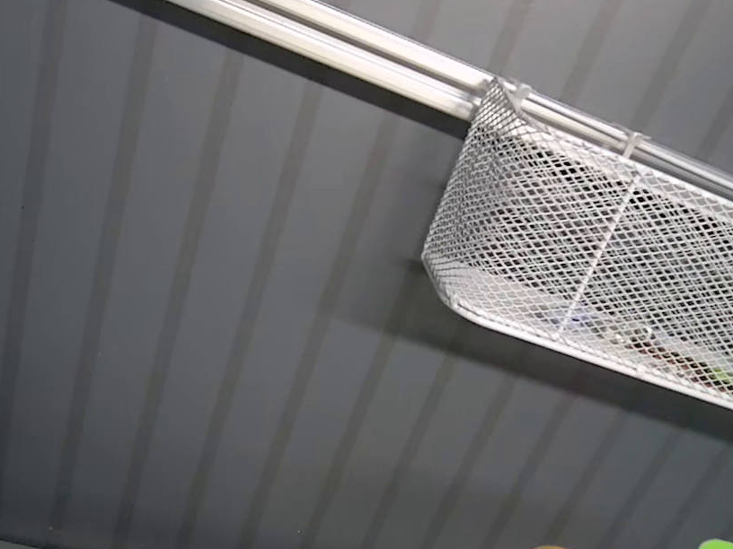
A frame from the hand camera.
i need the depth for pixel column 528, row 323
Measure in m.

The depth is 0.351 meters.

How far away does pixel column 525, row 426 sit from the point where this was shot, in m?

Roughly 0.536 meters.

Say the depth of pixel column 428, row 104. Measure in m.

0.409 meters.

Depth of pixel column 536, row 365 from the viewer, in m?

Close to 0.516 meters.

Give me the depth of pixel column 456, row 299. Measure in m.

Pixel column 456, row 299 sits about 0.351 meters away.

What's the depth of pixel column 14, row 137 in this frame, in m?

Roughly 0.412 meters from the viewpoint.

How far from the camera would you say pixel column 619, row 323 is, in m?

Roughly 0.362 meters.

